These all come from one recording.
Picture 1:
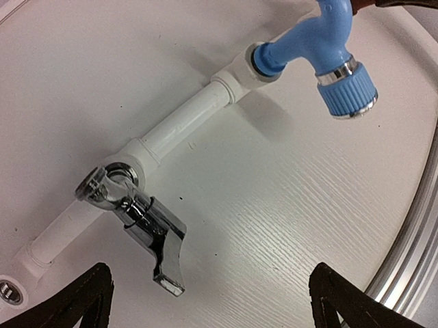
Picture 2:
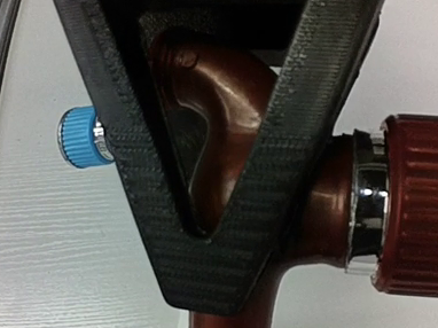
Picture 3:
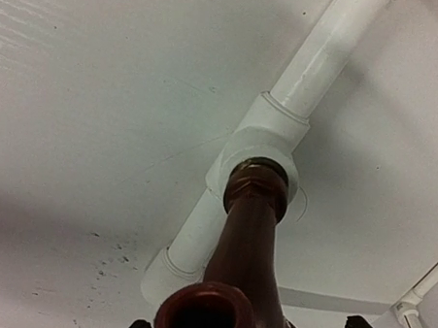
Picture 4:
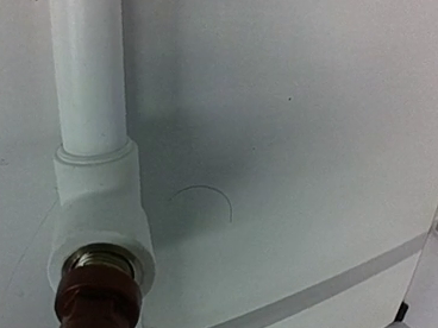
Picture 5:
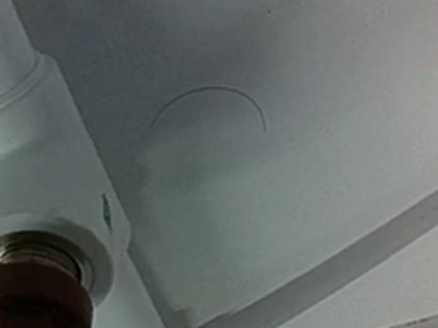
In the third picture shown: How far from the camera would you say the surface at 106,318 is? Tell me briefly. Looks like 27.6 cm.
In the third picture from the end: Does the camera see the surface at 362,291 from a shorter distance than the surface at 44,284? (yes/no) No.
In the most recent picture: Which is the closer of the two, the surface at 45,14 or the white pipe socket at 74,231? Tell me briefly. That would be the white pipe socket at 74,231.
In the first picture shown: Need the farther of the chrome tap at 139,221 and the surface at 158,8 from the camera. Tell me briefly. The surface at 158,8, I'd say.
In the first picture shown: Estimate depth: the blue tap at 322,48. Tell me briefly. Somewhere near 12.2 cm.
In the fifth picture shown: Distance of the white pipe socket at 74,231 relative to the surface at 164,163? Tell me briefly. That's roughly 7.6 cm.
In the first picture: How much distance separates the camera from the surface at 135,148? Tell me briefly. About 19.2 cm.
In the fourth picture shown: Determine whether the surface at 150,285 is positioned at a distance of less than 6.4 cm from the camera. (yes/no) No.
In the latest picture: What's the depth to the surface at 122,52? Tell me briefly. Roughly 17.6 cm from the viewpoint.
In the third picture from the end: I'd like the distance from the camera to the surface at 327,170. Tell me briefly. 23.6 cm or so.
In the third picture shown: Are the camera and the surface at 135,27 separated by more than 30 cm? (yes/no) No.
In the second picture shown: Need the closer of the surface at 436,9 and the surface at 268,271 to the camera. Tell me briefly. The surface at 268,271 is closer.
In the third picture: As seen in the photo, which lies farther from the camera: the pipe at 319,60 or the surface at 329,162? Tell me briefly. The surface at 329,162 is farther.
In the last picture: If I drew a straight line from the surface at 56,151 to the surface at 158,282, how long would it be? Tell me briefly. Straight line: 9.4 cm.
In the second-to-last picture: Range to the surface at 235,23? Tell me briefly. Its depth is about 18.9 cm.
